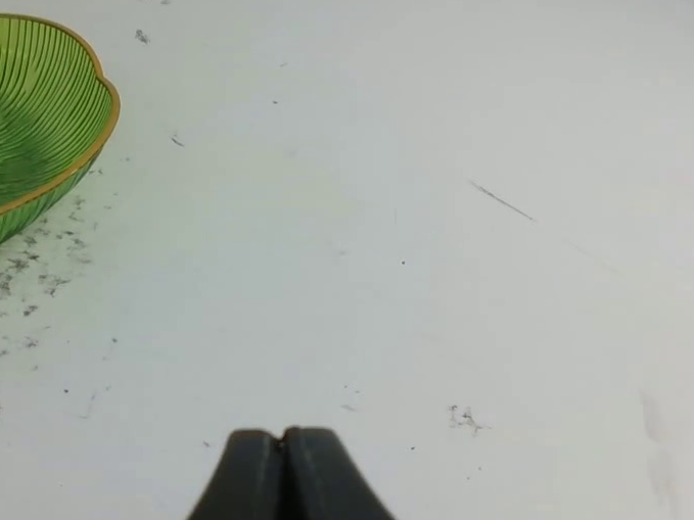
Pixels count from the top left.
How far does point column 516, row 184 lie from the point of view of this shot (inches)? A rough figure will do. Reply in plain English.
Looks like 18 inches.

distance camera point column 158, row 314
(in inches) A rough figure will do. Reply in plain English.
14 inches or so.

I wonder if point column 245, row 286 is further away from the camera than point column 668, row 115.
no

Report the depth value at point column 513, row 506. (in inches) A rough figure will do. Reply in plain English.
Approximately 12 inches.

